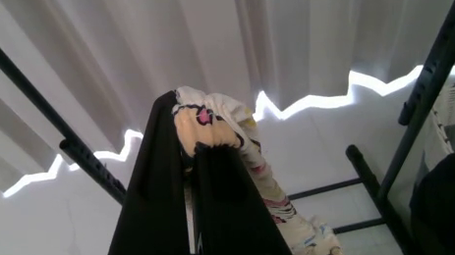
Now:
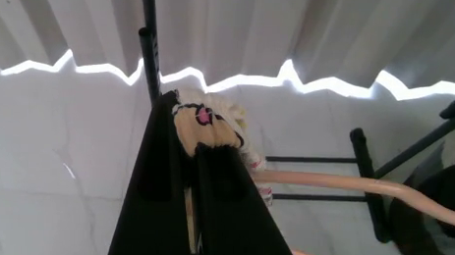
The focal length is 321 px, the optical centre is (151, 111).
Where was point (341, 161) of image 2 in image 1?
[345, 184]
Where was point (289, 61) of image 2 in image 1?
[262, 93]
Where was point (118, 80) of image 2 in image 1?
[110, 162]
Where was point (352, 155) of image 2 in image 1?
[354, 175]
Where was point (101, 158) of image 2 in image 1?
[108, 247]
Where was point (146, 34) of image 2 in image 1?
[68, 146]
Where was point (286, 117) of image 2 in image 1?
[277, 153]
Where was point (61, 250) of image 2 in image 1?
out of view
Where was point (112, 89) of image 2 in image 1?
hidden
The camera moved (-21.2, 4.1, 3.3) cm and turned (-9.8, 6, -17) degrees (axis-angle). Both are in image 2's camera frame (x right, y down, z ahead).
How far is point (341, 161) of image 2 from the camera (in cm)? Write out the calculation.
Match in image 1: (345, 184)
Lens distortion: small
Corrected for the turn = (345, 184) rotated by (9.8, -6, 17) degrees = (277, 170)
Parallax in x = 277 - 341 = -64 px
Pixels from centre = 277 - 151 = 126 px
Depth = (focal length * move right - pixels from centre * move ahead) / parallax = (321 * (-21.2) - 126 * 3.3) / (-64) = (-6805.2 - 415.8) / (-64) = -7221 / (-64) = 112.8 cm
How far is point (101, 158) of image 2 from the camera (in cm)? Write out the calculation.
Match in image 1: (108, 247)
Lens distortion: small
Corrected for the turn = (108, 247) rotated by (9.8, -6, 17) degrees = (47, 167)
Parallax in x = 47 - 101 = -54 px
Pixels from centre = 47 - 151 = -104 px
Depth = (focal length * move right - pixels from centre * move ahead) / parallax = (321 * (-21.2) - (-104) * 3.3) / (-54) = (-6805.2 - (-343.2)) / (-54) = -6462 / (-54) = 119.7 cm
